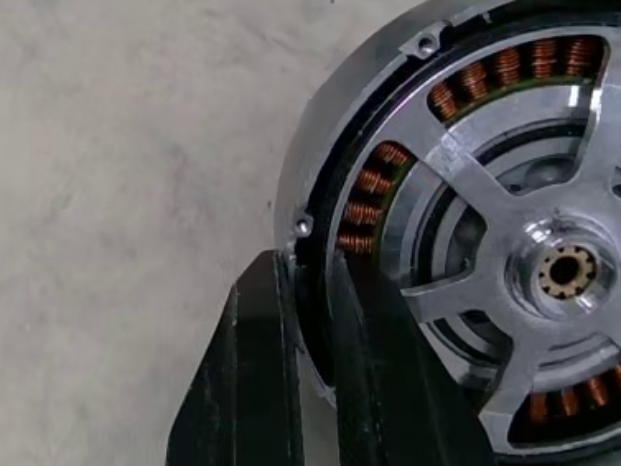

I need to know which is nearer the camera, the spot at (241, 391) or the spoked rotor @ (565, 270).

the spot at (241, 391)

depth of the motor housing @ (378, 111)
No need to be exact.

9 centimeters

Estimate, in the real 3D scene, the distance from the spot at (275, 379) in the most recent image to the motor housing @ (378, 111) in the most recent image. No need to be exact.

4 centimeters

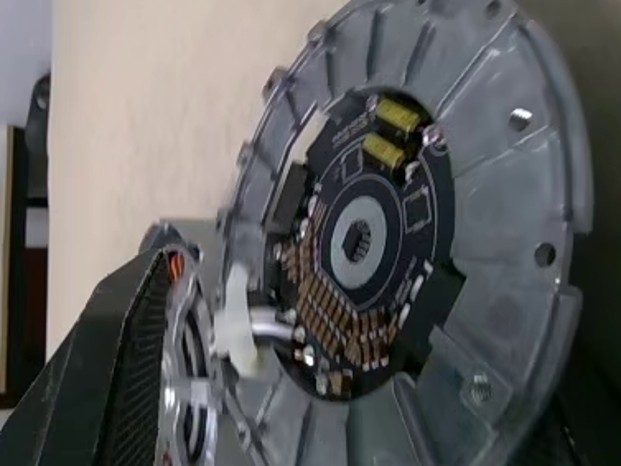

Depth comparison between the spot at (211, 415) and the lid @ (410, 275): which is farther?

the spot at (211, 415)

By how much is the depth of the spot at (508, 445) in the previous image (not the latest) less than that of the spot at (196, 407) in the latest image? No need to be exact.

5 centimeters

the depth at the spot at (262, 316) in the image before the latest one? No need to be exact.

8 centimeters

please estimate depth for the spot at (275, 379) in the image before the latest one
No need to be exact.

7 centimeters

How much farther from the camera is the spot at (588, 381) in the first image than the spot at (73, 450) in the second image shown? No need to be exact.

4 centimeters

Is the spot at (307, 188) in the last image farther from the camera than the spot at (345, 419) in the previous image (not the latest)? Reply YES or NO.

YES

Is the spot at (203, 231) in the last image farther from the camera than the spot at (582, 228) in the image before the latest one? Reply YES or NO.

YES

